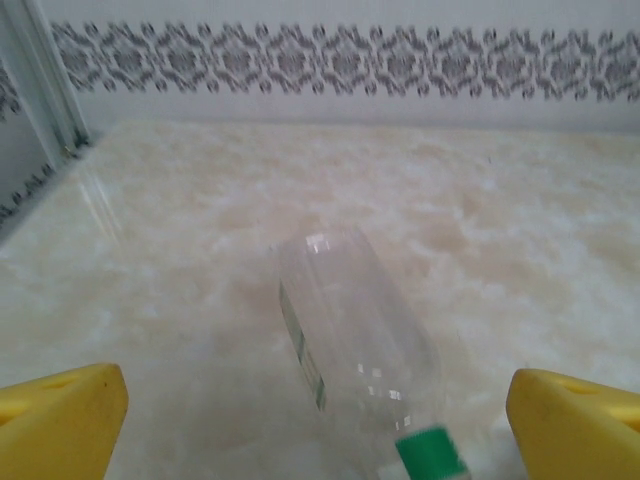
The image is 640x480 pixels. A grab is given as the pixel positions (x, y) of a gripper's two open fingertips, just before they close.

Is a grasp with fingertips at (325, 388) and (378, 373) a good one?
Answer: No

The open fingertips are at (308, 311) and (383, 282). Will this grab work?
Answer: No

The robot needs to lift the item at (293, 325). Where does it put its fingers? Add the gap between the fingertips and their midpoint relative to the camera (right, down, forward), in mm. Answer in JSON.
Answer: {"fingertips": [[271, 334], [321, 321]], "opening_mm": 32, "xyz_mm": [-10, 53, 246]}

